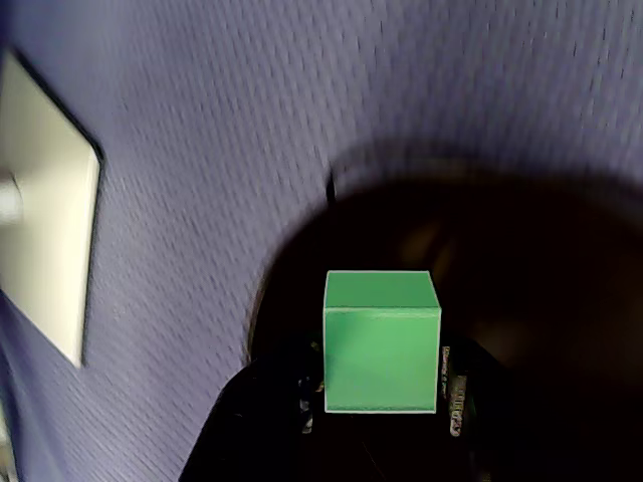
between the spot at pixel column 85, row 285 and the spot at pixel column 235, row 297 which is further from camera
=> The spot at pixel column 85, row 285
How far from the spot at pixel column 272, row 246 is the spot at pixel column 235, row 297?
=> About 3.4cm
The spot at pixel column 197, row 409 from the spot at pixel column 55, row 217, distance?
=> About 15.4cm
Camera distance of the spot at pixel column 55, row 217?
=> About 30.5cm
